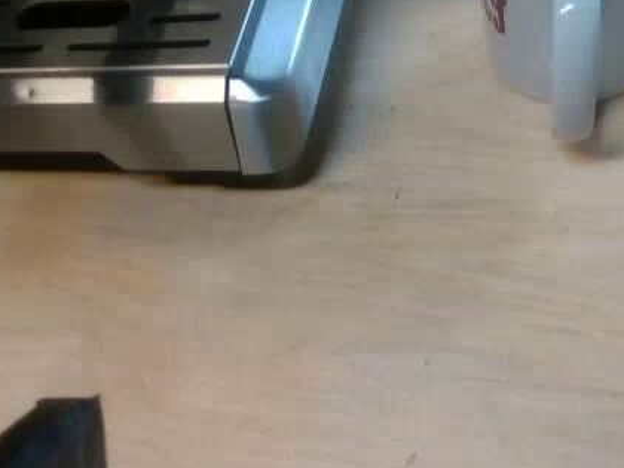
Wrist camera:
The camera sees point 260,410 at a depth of 34cm.
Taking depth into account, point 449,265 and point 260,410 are 9cm apart.
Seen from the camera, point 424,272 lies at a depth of 36cm.
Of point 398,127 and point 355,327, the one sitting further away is point 398,127.
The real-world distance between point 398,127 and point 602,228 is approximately 10cm.
